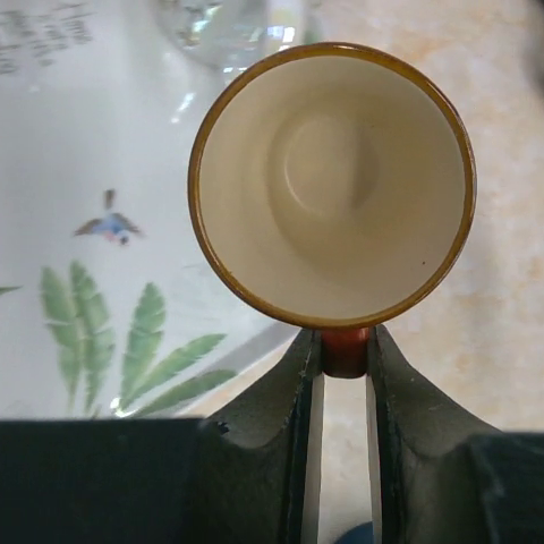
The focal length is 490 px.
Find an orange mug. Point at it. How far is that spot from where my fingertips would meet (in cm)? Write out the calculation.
Where the fingertips would meet: at (345, 335), depth ≈ 14.9 cm
Orange mug: at (332, 169), depth ≈ 12.2 cm
Ahead = object depth - fingertip depth = 12.2 - 14.9 = -2.7 cm
Right of the fingertips ≈ -0.3 cm
Down from the fingertips ≈ -4.5 cm
Straight-line distance = sqrt(ahead^2 + right^2 + down^2) = sqrt((-2.7)^2 + (-0.3)^2 + (-4.5)^2) = 5.3 cm
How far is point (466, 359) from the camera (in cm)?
38.7
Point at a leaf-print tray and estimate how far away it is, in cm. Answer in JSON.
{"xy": [49, 311], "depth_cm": 25.5}
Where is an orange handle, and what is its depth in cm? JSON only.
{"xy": [346, 342], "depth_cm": 12.8}
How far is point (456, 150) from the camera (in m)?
0.110
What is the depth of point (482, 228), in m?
0.401
